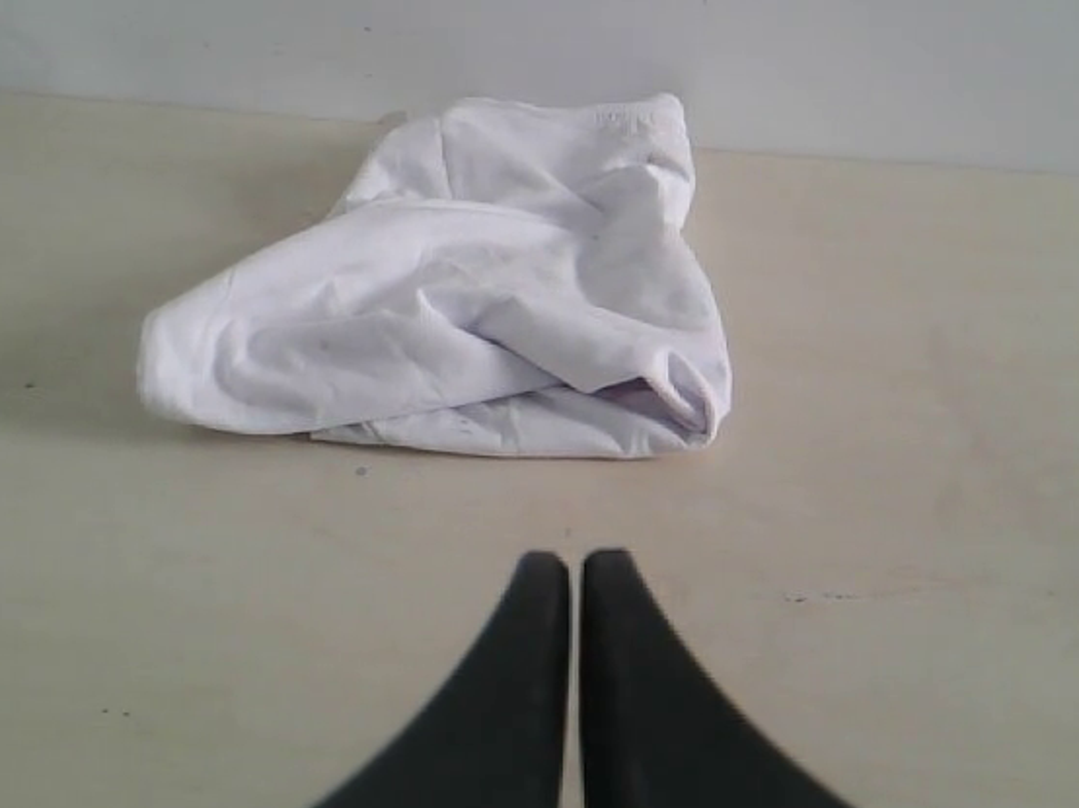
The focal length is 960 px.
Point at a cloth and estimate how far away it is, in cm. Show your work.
Position in the image: (501, 293)
Opposite edges: (201, 285), (703, 275)
Apparent size = √((703 − 201)² + (285 − 275)²) = 502 px
Actual size ≈ 22.7 cm
Depth = focal length × actual size / apparent size = 960 × 22.7 / 502 = 43.4 cm
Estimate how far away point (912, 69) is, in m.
0.606
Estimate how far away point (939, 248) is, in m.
0.555
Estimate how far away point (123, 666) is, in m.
0.319
